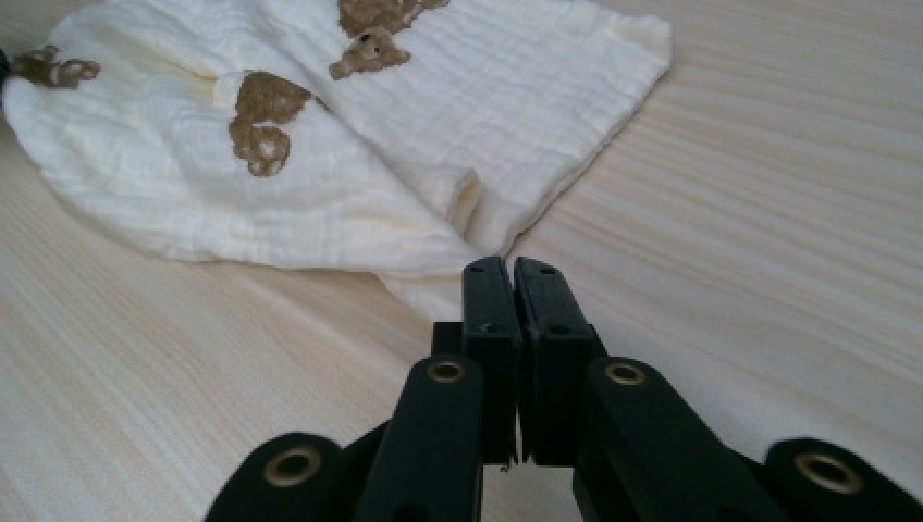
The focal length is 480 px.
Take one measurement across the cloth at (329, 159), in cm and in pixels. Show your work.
Physical size ~ 22.8 cm
Opposite edges: (31, 159), (593, 159)
Size in pixels = 593 - 31 = 562 px
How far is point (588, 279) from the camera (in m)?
0.148
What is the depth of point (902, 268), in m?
0.138
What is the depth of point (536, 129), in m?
0.182
